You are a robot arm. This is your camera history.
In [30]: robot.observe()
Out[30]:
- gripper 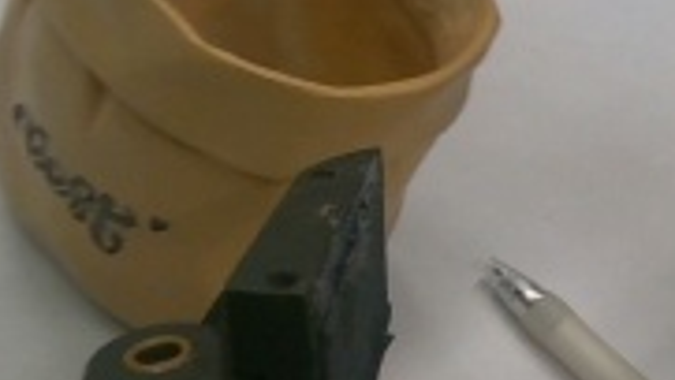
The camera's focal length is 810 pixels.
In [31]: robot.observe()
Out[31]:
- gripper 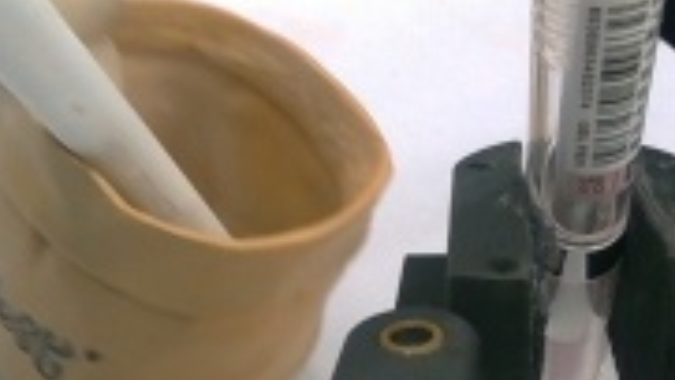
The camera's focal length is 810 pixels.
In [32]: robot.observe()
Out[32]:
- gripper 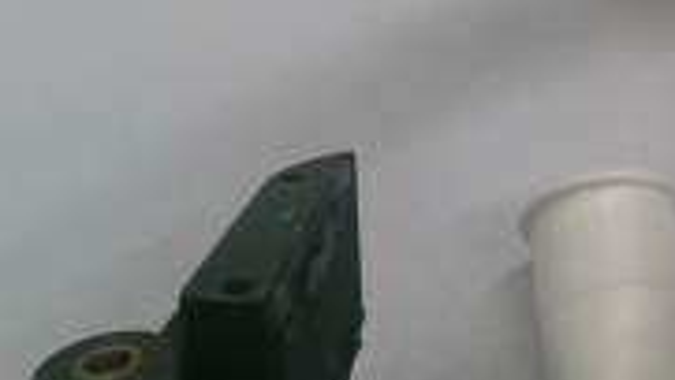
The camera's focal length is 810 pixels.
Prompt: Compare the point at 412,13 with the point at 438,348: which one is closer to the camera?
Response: The point at 438,348.

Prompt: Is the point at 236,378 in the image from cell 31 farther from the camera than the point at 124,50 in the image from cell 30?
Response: Yep.

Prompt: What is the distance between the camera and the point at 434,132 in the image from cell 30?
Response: 13.9 cm.

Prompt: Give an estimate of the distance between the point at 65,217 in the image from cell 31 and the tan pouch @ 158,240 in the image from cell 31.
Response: 1.9 cm.

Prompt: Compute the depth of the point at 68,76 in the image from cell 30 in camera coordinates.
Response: 13.6 cm.

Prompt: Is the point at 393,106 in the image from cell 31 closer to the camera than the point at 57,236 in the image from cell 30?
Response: Nope.

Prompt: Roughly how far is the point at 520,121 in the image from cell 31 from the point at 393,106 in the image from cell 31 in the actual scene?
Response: 6.4 cm.

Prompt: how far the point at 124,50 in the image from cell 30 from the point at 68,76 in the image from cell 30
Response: 1.7 cm.

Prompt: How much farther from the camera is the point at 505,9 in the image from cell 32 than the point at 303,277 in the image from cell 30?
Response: 9.5 cm.

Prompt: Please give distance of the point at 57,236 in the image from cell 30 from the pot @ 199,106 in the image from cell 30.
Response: 5.4 cm.

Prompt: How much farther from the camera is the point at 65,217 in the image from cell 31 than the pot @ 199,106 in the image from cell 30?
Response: 2.8 cm.

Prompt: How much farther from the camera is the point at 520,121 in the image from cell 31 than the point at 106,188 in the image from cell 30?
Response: 21.7 cm.

